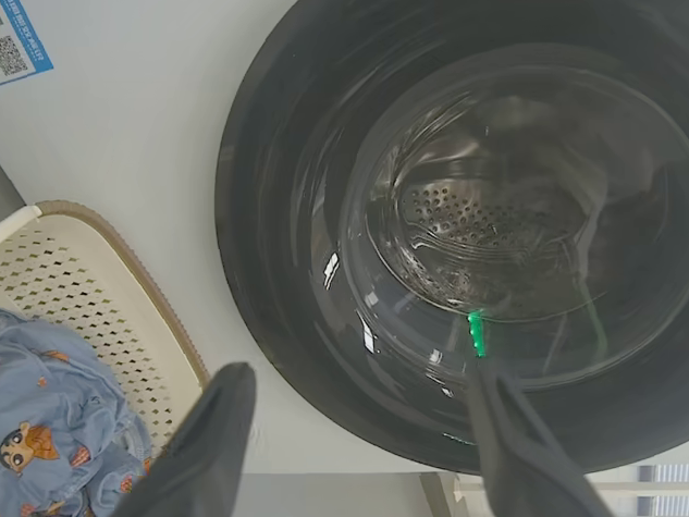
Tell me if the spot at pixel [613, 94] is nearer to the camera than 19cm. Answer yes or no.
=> no
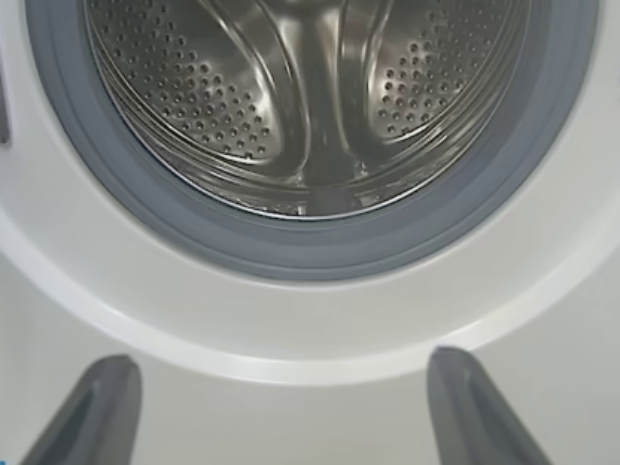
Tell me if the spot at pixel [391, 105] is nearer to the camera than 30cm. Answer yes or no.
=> no
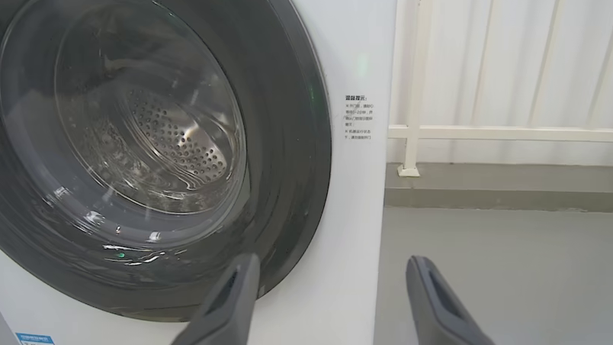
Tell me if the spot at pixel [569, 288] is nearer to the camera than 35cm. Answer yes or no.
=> no
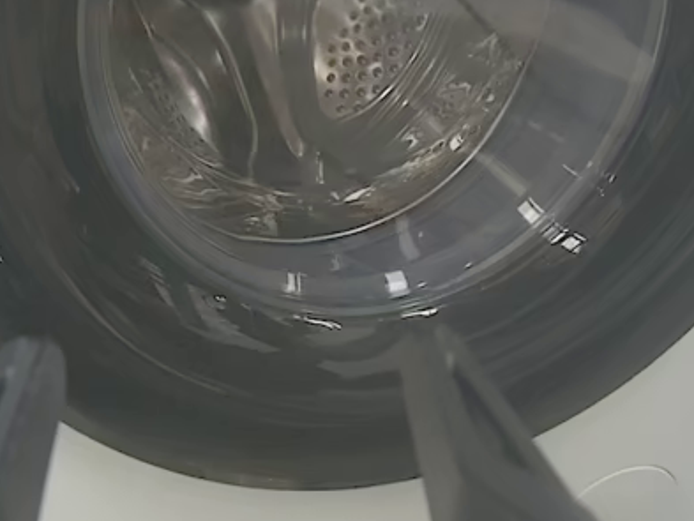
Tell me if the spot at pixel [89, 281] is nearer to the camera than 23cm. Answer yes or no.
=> no
